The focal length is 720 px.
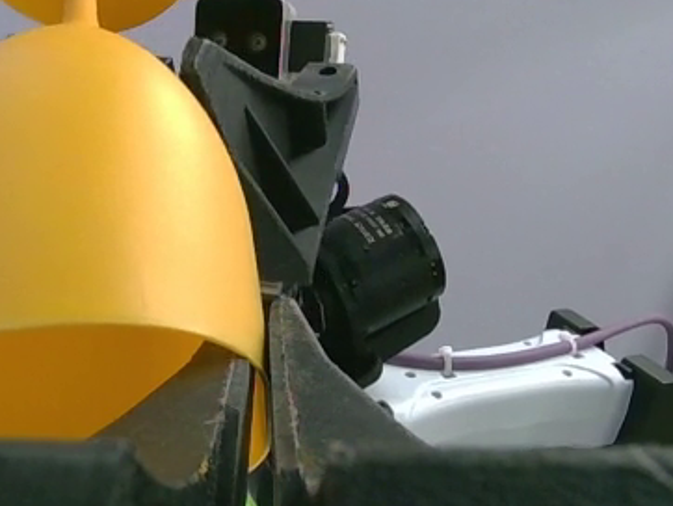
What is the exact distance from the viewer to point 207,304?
0.11 meters

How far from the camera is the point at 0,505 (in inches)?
1.27

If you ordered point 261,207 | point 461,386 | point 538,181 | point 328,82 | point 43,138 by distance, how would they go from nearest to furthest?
1. point 43,138
2. point 261,207
3. point 328,82
4. point 461,386
5. point 538,181

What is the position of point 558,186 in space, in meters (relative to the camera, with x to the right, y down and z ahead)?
(0.241, -0.073, 0.810)

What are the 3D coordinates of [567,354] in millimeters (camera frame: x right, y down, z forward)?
(139, 61, 451)

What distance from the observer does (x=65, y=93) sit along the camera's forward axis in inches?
4.79

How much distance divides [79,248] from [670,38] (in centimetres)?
81.3

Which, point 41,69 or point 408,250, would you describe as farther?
point 408,250

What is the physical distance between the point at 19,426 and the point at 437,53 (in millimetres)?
669

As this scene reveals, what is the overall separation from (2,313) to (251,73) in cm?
11.7

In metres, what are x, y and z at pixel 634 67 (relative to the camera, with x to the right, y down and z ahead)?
(0.315, -0.197, 0.784)

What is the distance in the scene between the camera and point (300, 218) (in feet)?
0.73

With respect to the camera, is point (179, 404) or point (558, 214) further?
point (558, 214)

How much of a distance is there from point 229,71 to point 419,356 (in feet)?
0.84

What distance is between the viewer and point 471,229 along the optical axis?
0.81 metres

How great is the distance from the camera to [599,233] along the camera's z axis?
32.89 inches

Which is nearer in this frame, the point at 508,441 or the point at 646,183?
the point at 508,441

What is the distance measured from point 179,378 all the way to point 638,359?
41.7 centimetres

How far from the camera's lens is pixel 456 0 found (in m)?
0.73

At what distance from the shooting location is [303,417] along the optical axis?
0.09m

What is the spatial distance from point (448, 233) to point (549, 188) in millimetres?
120

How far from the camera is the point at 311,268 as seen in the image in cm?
21.9

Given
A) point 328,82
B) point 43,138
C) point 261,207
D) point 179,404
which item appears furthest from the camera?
point 328,82
